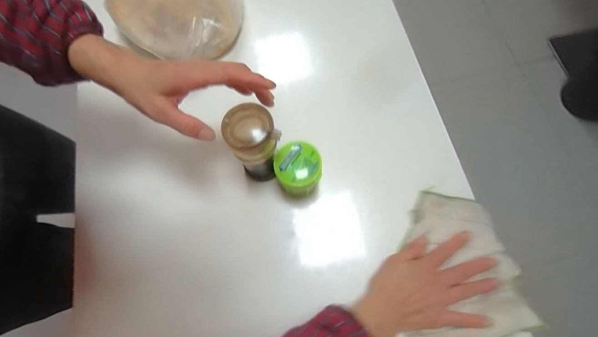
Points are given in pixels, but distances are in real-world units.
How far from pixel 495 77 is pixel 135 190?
1.701 m

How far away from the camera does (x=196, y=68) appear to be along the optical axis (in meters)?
0.311

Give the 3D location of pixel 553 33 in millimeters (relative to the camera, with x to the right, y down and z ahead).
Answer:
(1173, -620, 1429)

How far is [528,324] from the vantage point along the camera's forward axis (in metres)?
0.401

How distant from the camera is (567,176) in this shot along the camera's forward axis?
137.2 centimetres

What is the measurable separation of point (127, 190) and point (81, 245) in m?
0.102

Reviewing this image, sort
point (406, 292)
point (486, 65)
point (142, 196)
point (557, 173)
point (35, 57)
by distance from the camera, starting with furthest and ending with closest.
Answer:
point (486, 65)
point (557, 173)
point (142, 196)
point (406, 292)
point (35, 57)

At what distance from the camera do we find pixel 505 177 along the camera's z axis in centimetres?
153.9

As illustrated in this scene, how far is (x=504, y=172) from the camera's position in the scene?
1.544 meters

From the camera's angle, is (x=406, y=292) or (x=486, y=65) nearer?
(x=406, y=292)

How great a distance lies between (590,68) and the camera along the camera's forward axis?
1.223 meters

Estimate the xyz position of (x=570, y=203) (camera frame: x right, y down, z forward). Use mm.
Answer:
(1172, 150, 1340)

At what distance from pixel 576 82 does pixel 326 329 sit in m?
1.578

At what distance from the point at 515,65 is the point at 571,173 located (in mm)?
553

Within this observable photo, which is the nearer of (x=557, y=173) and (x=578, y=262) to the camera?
(x=578, y=262)

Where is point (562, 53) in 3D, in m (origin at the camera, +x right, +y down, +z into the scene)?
(1.098, -0.479, 1.294)

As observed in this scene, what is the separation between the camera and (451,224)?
0.449 metres

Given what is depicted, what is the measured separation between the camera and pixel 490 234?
1.456 ft

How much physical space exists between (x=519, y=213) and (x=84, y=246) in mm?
1675

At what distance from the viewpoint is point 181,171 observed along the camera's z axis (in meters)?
0.513

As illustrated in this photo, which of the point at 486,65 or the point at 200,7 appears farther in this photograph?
the point at 486,65

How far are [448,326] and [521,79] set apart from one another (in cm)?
151.6

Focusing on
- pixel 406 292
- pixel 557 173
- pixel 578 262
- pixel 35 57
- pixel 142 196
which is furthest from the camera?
pixel 557 173
